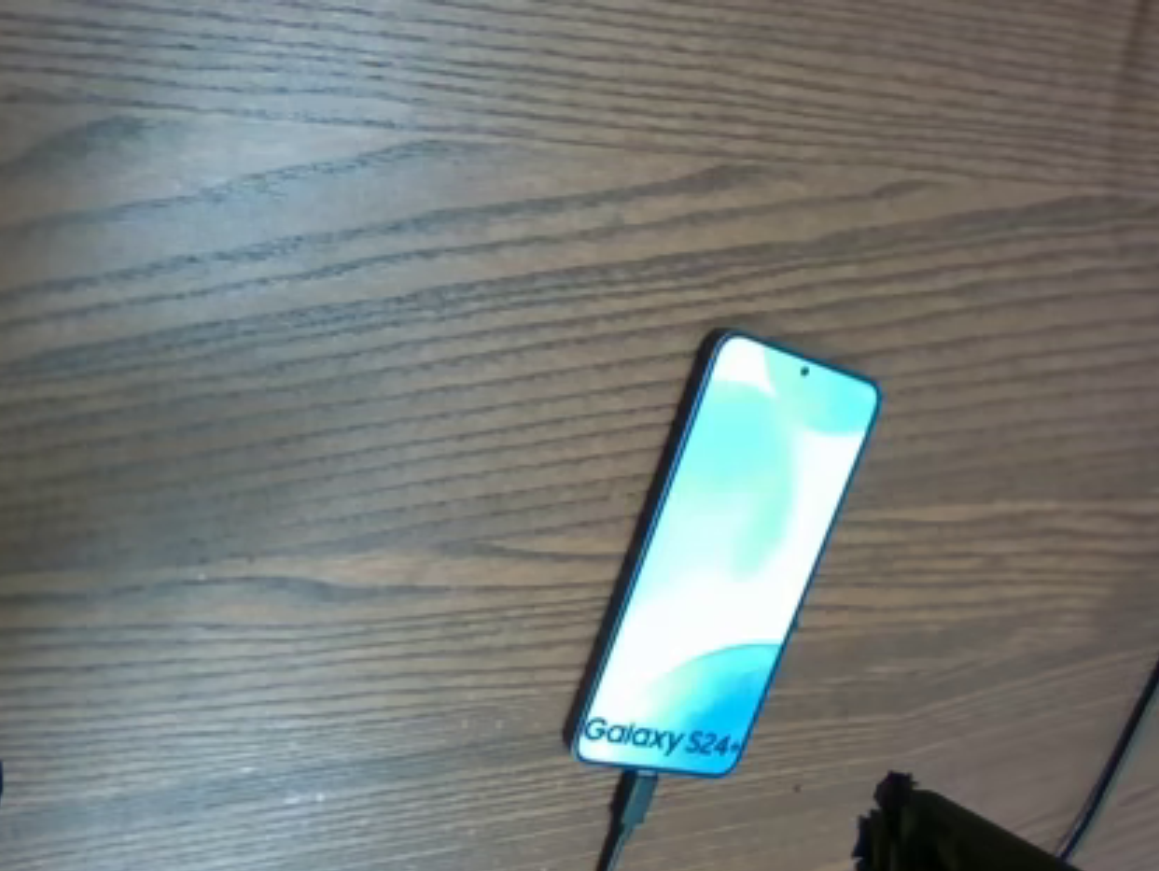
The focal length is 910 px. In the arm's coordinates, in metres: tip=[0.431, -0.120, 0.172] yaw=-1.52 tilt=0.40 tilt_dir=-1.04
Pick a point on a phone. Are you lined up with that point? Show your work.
Phone: at (776, 410)
Spot straight below the gripper: (221, 461)
Error right in the image ≈ 0.183 m
Error up in the image ≈ 0.008 m
Image right, in the arm's axes = (cos(yaw), sin(yaw)) = (cos(-1.52), sin(-1.52)) = (0.051, -0.999)
Image up, in the arm's axes = (-sin(yaw), cos(yaw)) = (0.999, 0.051)
Move = error right × image right + error up × image up = 0.183 × (0.051, -0.999) + 0.008 × (0.999, 0.051) = (0.017, -0.182) m
Target = tip + move = (0.431, -0.120) + (0.017, -0.182) = (0.448, -0.302) m
Length of the move = √(0.017² + (-0.182)²) = 0.183 m
Lined up (within 0.02 m)? 0.183 ≥ 0.02, so no
